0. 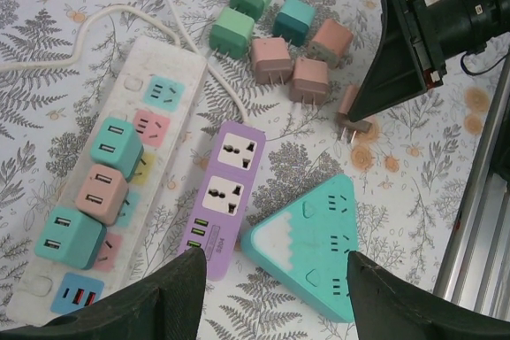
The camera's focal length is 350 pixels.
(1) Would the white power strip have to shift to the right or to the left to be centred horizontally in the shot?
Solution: Right.
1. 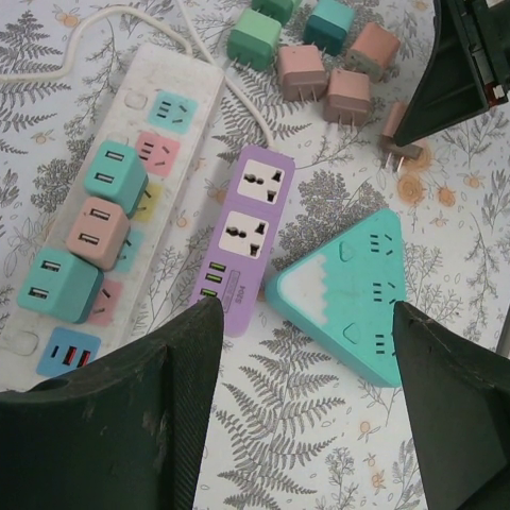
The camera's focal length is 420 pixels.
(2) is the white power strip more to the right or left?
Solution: Left.
